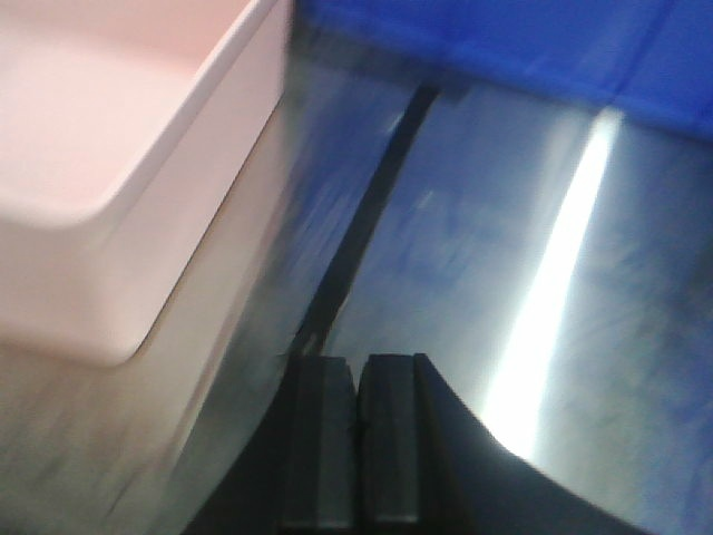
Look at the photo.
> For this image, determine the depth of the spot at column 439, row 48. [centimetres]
Somewhere near 45.2 cm.
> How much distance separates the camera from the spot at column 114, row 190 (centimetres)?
19.9 cm, roughly.
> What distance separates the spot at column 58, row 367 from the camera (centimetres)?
Close to 25.2 cm.
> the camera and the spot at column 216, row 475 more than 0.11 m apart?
yes
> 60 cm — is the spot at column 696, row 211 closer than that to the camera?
yes
